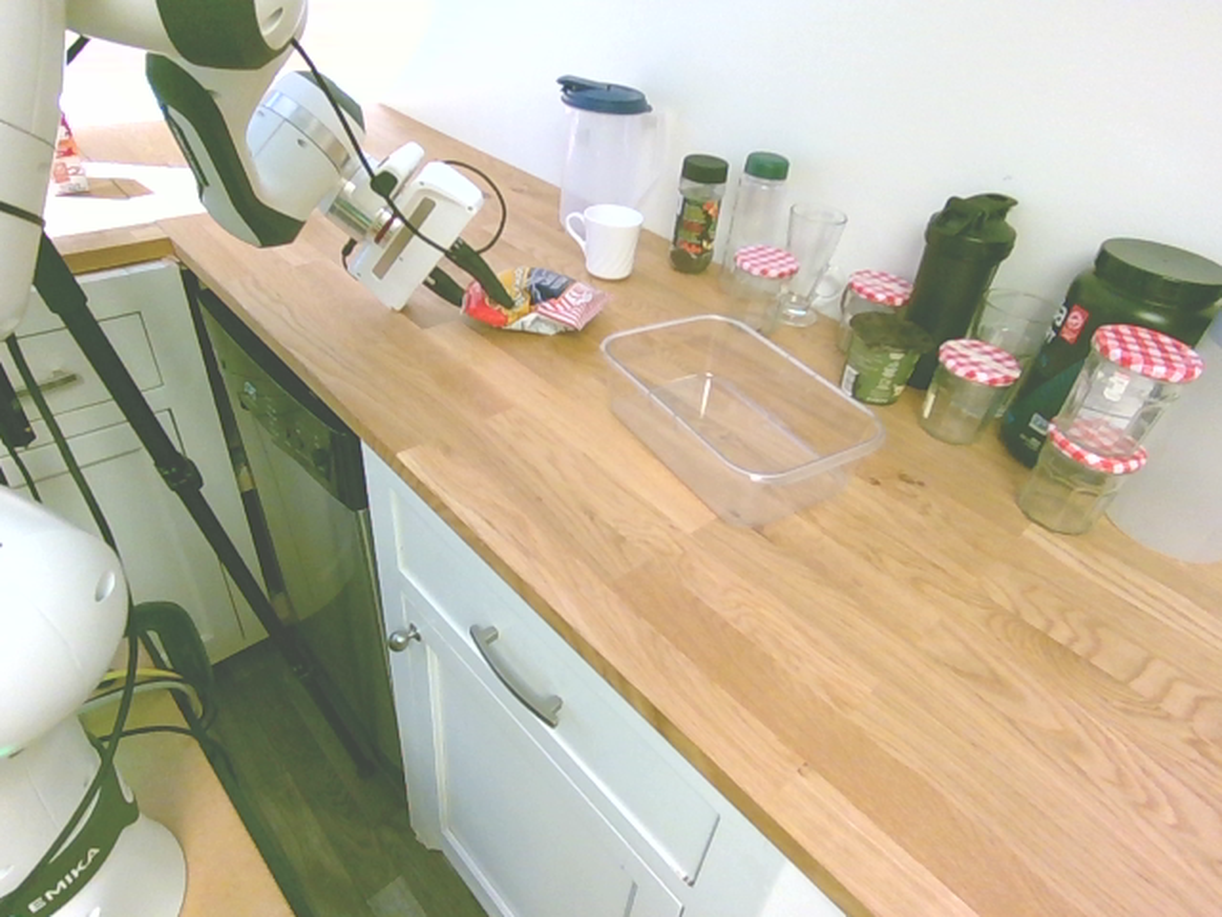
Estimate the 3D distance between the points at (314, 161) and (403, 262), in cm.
18.2
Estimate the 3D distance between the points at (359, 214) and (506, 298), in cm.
18.8
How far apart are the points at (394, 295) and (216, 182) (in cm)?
28.5
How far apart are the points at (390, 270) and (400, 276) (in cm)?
1.3
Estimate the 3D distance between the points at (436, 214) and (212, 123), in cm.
28.3
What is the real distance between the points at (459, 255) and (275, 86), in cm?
24.5
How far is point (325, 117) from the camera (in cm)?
70.8
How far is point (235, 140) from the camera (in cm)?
60.4
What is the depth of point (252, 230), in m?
0.707
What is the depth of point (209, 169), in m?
0.631
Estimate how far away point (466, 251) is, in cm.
87.3
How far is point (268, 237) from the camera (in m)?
0.721
